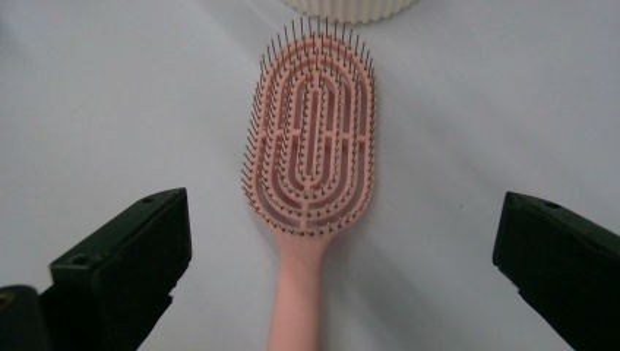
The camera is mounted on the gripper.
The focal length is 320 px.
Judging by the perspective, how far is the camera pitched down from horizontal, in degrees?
74 degrees
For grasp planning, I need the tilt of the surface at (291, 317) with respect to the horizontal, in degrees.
8 degrees
